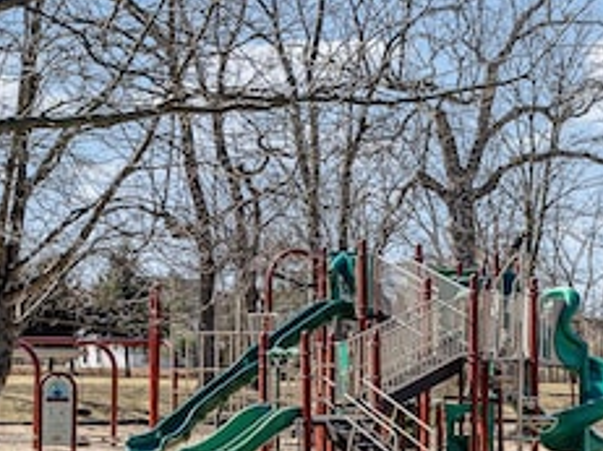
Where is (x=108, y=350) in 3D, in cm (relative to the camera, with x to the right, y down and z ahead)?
(-417, 272, 2743)

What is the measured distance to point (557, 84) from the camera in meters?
27.7

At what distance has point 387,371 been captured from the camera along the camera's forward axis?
2099 cm

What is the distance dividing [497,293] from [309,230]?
6.56 meters

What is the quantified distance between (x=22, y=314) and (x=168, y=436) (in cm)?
395

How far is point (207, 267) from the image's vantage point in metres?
20.8

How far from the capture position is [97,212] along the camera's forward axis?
15458 millimetres

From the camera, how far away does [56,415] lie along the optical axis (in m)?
18.7

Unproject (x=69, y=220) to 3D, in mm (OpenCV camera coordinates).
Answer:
(-2819, -49, 15591)

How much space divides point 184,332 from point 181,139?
14.7 meters

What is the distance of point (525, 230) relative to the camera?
3002 centimetres

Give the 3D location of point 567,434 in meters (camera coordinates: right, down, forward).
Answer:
(4.64, 3.64, 21.82)

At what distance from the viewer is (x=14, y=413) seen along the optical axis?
32622 millimetres

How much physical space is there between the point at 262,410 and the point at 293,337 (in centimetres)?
206

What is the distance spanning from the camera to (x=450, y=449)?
24584 millimetres

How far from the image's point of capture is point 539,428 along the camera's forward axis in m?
20.0

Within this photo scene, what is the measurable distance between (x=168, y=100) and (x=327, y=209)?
62.2ft
